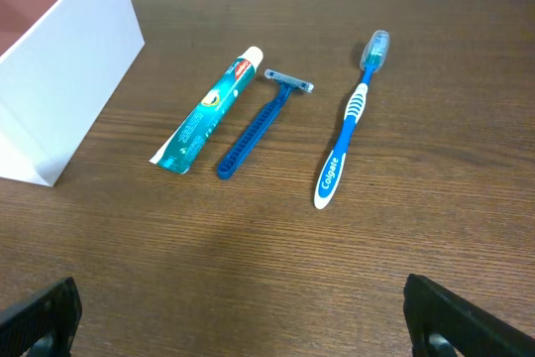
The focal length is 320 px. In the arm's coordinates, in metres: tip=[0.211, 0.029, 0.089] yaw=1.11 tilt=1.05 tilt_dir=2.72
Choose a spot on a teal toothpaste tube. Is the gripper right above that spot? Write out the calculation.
Teal toothpaste tube: pixel (175, 155)
Spot straight below the gripper: (245, 346)
Gap right in the image ~ -0.052 m
Gap up in the image ~ 0.130 m
Image right, in the arm's axes = (cos(yaw), sin(yaw)) = (cos(1.11), sin(1.11)) = (0.445, 0.896)
Image up, in the arm's axes = (-sin(yaw), cos(yaw)) = (-0.896, 0.445)
Move = gap right * image right + gap up * image up = -0.052 * (0.445, 0.896) + 0.130 * (-0.896, 0.445) = (-0.140, 0.011) m
Goal = tip + move = (0.211, 0.029) + (-0.140, 0.011) = (0.071, 0.040) m
Distance to move = sqrt((-0.140)**2 + 0.011**2) = 0.140 m
Lined up (within 0.02 m)? 0.140 >= 0.02, so no
